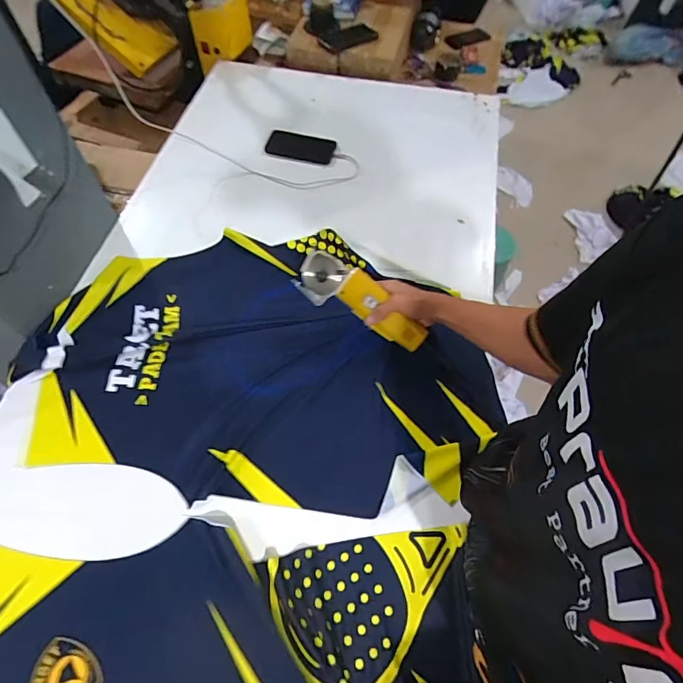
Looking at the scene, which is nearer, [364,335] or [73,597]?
[73,597]

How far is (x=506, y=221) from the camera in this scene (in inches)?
75.13

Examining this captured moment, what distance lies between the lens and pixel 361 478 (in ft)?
2.161

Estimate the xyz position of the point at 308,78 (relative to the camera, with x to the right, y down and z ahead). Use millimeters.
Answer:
(-88, -702, 1149)

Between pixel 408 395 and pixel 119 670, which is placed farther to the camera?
pixel 408 395

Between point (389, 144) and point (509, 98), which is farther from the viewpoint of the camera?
point (509, 98)

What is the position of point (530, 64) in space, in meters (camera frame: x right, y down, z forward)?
(1.014, -1.490, 2.320)

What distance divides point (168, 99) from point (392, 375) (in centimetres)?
116.9

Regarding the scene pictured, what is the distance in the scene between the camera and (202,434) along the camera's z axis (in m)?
0.683

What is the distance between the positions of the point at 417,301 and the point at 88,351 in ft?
1.842

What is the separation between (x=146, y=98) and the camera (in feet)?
4.303

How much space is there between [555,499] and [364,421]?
40.9cm

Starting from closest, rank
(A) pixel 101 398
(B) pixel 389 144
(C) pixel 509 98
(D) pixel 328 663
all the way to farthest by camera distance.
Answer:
(D) pixel 328 663, (A) pixel 101 398, (B) pixel 389 144, (C) pixel 509 98

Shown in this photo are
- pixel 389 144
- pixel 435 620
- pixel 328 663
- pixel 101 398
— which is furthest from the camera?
pixel 389 144

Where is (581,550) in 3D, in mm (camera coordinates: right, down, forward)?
(159, 138, 286)

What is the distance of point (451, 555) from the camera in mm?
608

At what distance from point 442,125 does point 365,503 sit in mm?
912

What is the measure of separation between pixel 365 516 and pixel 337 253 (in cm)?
49.3

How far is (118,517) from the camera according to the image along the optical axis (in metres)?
0.619

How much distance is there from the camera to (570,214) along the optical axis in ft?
6.313

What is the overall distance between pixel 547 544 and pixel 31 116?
881 millimetres

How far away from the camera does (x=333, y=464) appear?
2.197 feet

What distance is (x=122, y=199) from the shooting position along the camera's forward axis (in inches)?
42.97
